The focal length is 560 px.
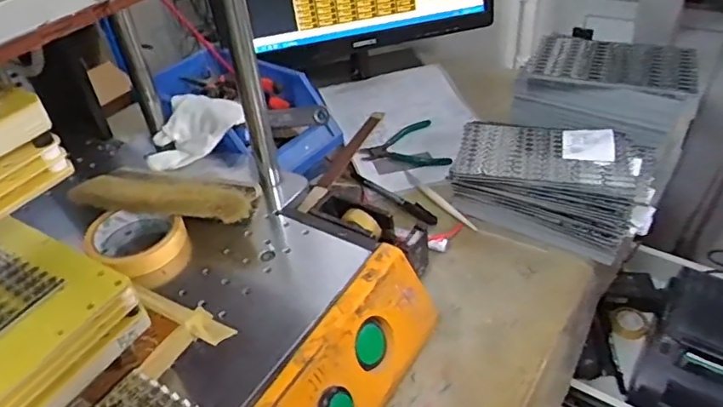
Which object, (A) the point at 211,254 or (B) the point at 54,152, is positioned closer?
(B) the point at 54,152

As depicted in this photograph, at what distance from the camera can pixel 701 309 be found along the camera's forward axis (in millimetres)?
693

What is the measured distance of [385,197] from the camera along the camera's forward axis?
0.71 metres

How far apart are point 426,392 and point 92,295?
11.72 inches

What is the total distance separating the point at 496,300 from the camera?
58.5 cm

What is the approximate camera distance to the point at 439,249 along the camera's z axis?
2.088 feet

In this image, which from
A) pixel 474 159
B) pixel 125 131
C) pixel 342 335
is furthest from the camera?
pixel 125 131

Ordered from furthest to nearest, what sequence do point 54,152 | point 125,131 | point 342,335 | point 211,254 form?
point 125,131, point 211,254, point 342,335, point 54,152

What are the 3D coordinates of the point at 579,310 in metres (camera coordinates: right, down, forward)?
(0.233, 0.114, 0.594)

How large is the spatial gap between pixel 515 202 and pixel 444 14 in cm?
39.2

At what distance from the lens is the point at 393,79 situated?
895mm

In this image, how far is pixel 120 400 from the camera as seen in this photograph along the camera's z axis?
39.0 centimetres

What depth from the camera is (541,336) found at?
551mm

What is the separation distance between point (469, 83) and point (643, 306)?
16.86 inches

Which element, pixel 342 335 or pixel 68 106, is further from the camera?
pixel 68 106

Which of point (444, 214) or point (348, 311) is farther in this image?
point (444, 214)

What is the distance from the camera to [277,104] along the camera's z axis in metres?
0.79

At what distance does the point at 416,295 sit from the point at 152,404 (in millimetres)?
255

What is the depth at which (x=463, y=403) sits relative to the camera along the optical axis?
505 millimetres

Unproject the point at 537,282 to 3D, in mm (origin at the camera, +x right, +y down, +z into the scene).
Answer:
(191, 85, 604)

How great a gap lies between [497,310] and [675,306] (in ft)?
0.92

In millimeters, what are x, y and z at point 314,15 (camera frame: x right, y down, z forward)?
(-72, -287, 852)

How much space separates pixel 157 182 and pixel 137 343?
7.65 inches
